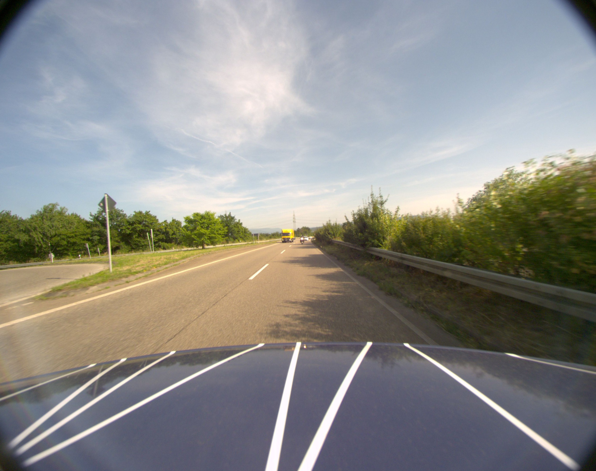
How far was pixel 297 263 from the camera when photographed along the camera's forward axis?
12.5 meters

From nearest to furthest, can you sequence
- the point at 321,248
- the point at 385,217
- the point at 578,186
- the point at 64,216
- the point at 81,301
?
the point at 578,186 < the point at 81,301 < the point at 385,217 < the point at 321,248 < the point at 64,216

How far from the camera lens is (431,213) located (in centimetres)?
630

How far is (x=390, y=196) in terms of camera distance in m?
10.1

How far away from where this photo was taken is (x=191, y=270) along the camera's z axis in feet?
36.2

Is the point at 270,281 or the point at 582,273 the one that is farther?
the point at 270,281

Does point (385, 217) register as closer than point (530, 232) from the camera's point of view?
No

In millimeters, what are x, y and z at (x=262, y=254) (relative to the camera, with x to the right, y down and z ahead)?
(-3472, 1528, 19739)

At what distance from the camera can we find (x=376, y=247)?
356 inches

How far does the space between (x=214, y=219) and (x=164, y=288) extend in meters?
25.0

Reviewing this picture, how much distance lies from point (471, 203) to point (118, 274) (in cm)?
3209

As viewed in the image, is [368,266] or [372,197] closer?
[368,266]

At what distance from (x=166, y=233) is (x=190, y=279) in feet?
145

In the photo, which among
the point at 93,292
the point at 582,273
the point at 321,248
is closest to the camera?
the point at 582,273

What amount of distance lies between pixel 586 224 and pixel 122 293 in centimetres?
1009

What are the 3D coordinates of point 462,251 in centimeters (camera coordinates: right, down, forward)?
(351, 30, 451)

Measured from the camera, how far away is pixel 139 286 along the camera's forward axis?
760 cm

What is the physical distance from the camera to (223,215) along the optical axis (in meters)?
54.5

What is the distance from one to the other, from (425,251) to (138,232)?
46926 mm

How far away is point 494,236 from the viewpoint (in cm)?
333

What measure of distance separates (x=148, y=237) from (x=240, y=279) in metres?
36.6

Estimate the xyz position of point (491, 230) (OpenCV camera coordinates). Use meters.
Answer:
(3.58, -0.14, 3.90)

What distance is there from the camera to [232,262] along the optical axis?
13.7 meters
